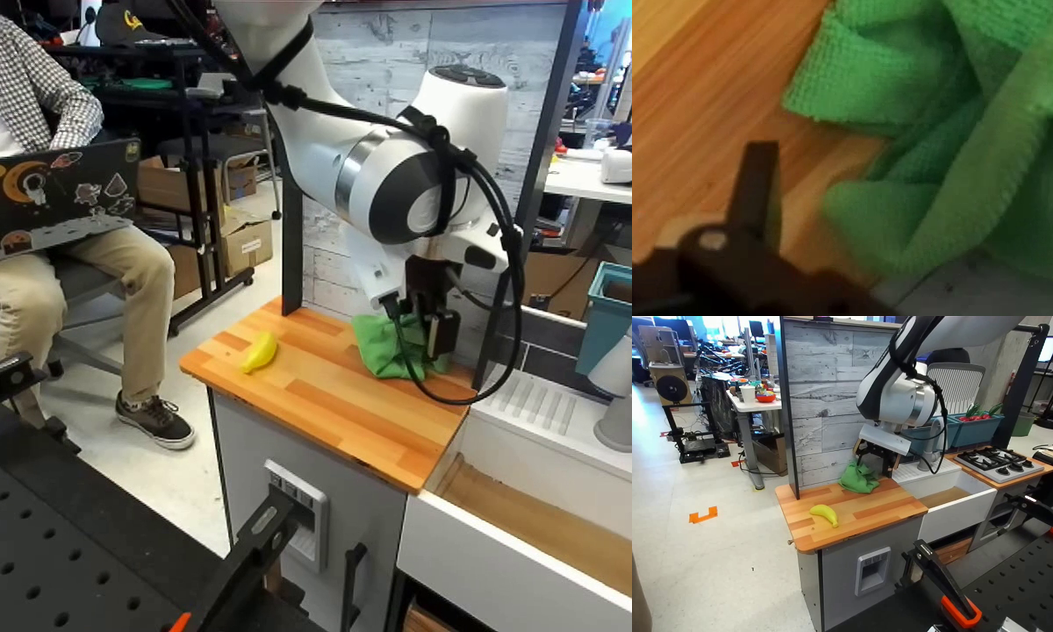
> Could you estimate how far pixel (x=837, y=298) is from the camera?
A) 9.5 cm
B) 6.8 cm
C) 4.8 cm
A
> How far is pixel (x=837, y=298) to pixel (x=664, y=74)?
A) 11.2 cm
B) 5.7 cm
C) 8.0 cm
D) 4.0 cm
A
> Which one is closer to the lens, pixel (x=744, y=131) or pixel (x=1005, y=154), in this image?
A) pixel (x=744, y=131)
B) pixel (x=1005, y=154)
B
